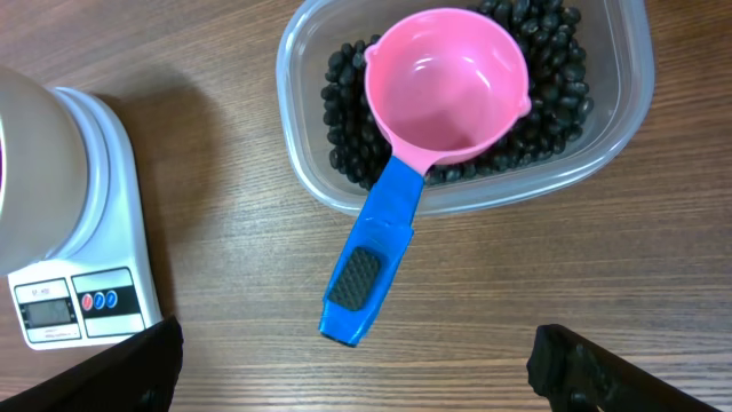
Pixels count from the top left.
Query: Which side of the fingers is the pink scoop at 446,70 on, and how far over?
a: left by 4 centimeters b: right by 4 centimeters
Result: b
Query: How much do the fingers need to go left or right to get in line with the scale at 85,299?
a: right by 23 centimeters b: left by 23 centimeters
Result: b
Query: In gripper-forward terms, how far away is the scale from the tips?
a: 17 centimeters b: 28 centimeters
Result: a
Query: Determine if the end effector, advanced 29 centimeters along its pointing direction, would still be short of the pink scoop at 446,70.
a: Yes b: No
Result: b
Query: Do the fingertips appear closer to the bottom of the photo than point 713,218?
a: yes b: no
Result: a
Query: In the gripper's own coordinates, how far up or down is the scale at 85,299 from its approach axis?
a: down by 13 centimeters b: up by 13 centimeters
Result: a
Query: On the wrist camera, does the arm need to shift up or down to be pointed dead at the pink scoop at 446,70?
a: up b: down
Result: a
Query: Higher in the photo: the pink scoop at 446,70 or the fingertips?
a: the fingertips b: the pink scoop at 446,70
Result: b
